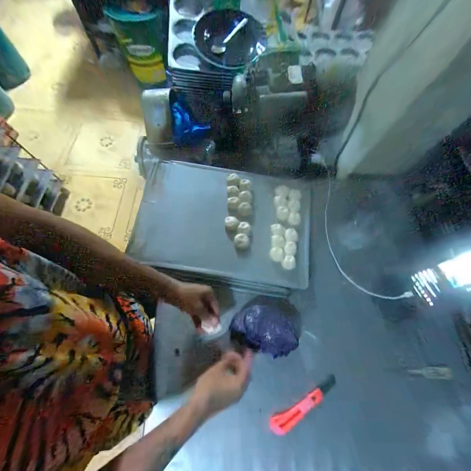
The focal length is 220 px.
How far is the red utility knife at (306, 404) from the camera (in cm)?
49.7
